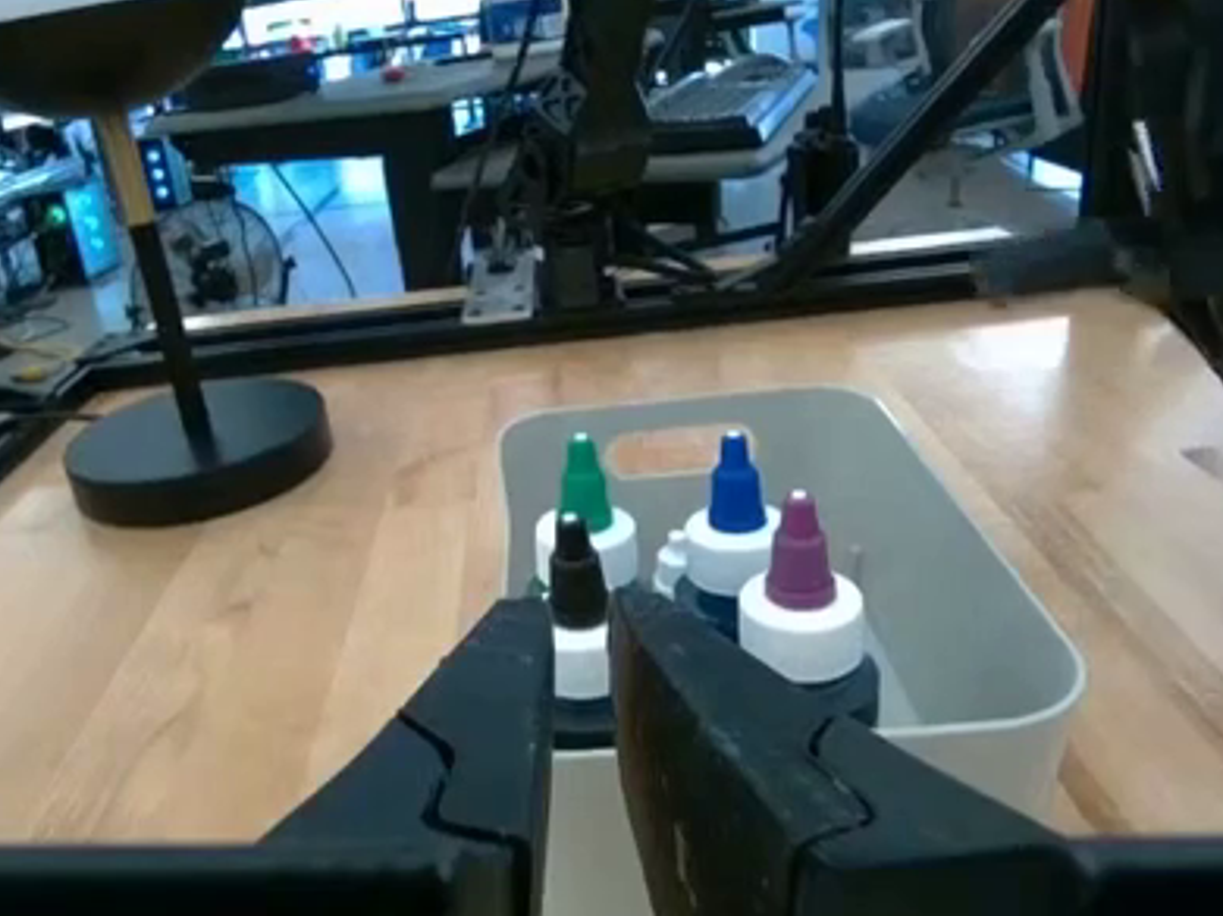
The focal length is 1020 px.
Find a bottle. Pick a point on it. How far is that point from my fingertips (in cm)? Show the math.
Where the fingertips would meet: pixel (569, 618), depth: about 11.0 cm
Bottle: pixel (798, 600), depth: about 23.0 cm
Ahead = object depth - fingertip depth = 23.0 - 11.0 = 12.0 cm
Right of the fingertips: about 6.3 cm
Down from the fingertips: about 1.7 cm
Distance = sqrt(ahead^2 + right^2 + down^2) = sqrt(12.0^2 + 6.3^2 + 1.7^2) = 13.7 cm
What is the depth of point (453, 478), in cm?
55.5
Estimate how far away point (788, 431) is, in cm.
39.0
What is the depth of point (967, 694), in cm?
28.9
